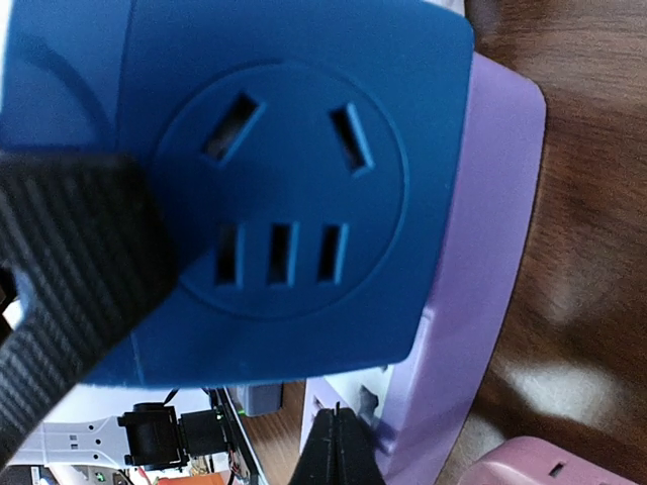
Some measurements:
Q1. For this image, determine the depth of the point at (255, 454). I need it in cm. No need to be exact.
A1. 32

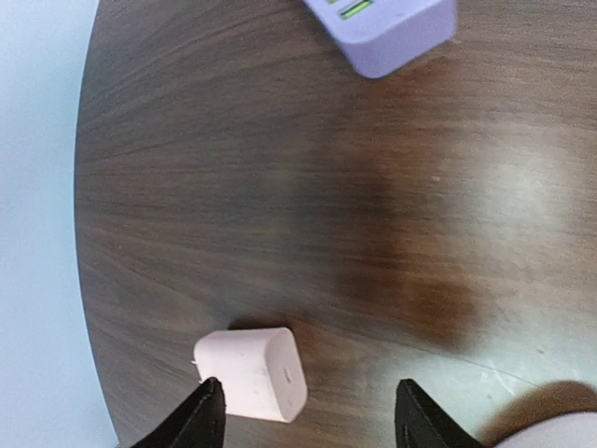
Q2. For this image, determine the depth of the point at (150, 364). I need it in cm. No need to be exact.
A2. 20

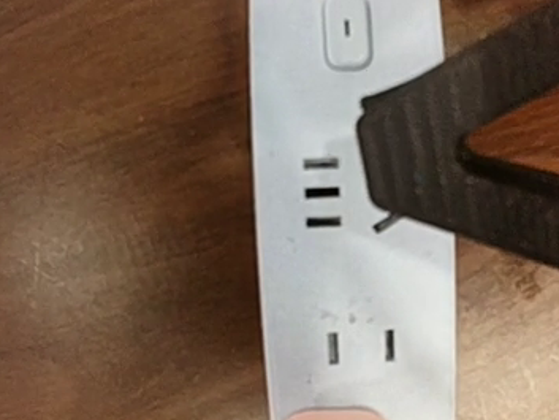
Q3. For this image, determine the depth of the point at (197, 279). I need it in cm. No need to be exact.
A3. 15

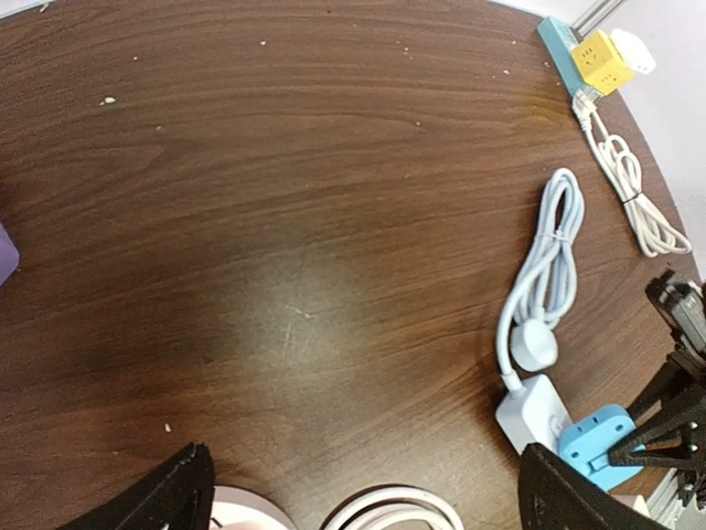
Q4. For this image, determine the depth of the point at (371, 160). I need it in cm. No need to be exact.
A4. 27

